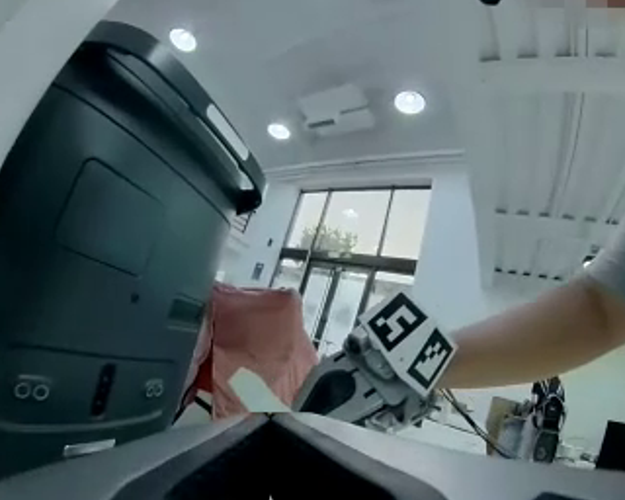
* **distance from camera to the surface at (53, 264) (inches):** 11
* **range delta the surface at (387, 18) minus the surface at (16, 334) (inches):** 144
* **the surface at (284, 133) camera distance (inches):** 262
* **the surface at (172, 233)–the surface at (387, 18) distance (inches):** 200
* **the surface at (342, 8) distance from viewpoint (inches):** 155
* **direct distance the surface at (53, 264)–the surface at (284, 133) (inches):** 274
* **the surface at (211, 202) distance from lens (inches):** 21
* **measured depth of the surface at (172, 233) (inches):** 18
